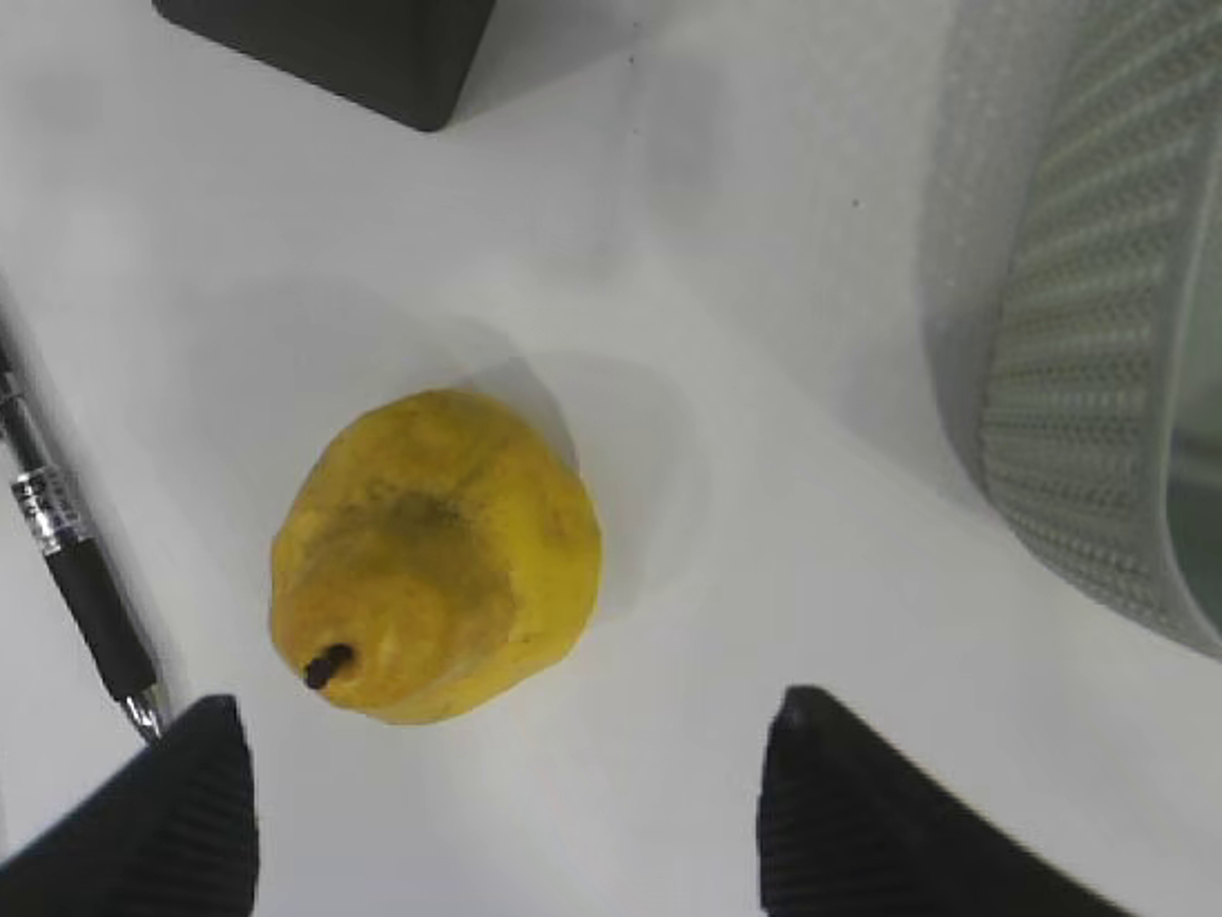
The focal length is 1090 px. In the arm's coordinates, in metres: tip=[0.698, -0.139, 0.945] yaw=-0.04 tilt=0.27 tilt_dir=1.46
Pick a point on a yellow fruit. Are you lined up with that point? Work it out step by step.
Yellow fruit: at (435, 556)
Spot straight below the gripper: (484, 559)
Offset right in the image ≈ -0.009 m
Offset up in the image ≈ 0.002 m
Image right, in the arm's axes = (cos(yaw), sin(yaw)) = (cos(-0.04), sin(-0.04)) = (0.999, -0.040)
Image up, in the arm's axes = (-sin(yaw), cos(yaw)) = (0.040, 0.999)
Move = offset right · image right + offset up · image up = -0.009 · (0.999, -0.040) + 0.002 · (0.040, 0.999) = (-0.009, 0.002) m
Goal = tip + move = (0.698, -0.139) + (-0.009, 0.002) = (0.689, -0.137) m
Distance to move = √((-0.009)² + 0.002²) = 0.009 m
Lined up (within 0.02 m)? 0.009 < 0.02, so yes
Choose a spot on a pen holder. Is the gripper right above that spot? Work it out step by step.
Pen holder: at (1104, 378)
Spot straight below the gripper: (484, 559)
Offset right in the image ≈ 0.115 m
Offset up in the image ≈ 0.034 m
Image right, in the arm's axes = (cos(yaw), sin(yaw)) = (cos(-0.04), sin(-0.04)) = (0.999, -0.040)
Image up, in the arm's axes = (-sin(yaw), cos(yaw)) = (0.040, 0.999)
Move = offset right · image right + offset up · image up = 0.115 · (0.999, -0.040) + 0.034 · (0.040, 0.999) = (0.116, 0.029) m
Goal = tip + move = (0.698, -0.139) + (0.116, 0.029) = (0.814, -0.110) m
Distance to move = √(0.116² + 0.029²) = 0.120 m
Lined up (within 0.02 m)? 0.120 ≥ 0.02, so no
